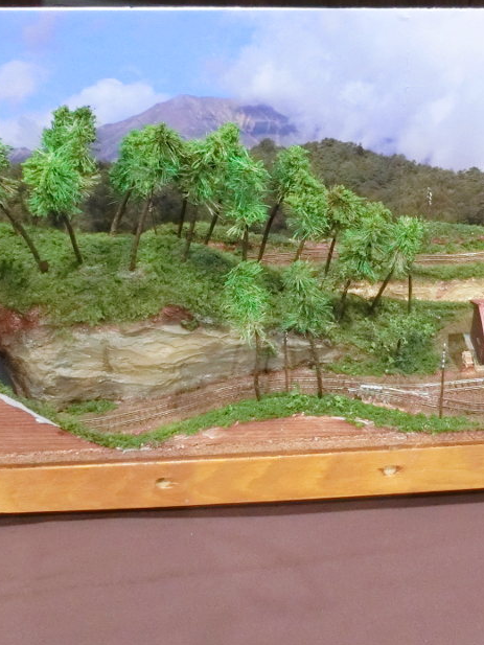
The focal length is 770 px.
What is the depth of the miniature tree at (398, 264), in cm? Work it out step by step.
Endpoints: (398, 216), (375, 310)
Actual size ≈ 10.1 cm
Size in the image = √((398 - 375)² + (310 - 216)²) = 97 px
Distance from the camera = focal length × actual size / size in the image = 770 × 10.1 / 97 = 80.2 cm
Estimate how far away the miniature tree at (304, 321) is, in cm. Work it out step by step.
Endpoints: (306, 263), (318, 396)
Actual size ≈ 12.2 cm
Size in the image = √((318 - 306)² + (396 - 263)²) = 134 px
Distance from the camera = focal length × actual size / size in the image = 770 × 12.2 / 134 = 70.1 cm
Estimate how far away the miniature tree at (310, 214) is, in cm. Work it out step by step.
Endpoints: (316, 178), (295, 260)
Actual size ≈ 8.9 cm
Size in the image = √((316 - 295)² + (260 - 178)²) = 85 px
Distance from the camera = focal length × actual size / size in the image = 770 × 8.9 / 85 = 80.6 cm
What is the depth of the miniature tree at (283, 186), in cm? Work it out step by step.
Endpoints: (310, 161), (257, 256)
Actual size ≈ 11.4 cm
Size in the image = √((310 - 257)² + (256 - 161)²) = 109 px
Distance from the camera = focal length × actual size / size in the image = 770 × 11.4 / 109 = 80.5 cm
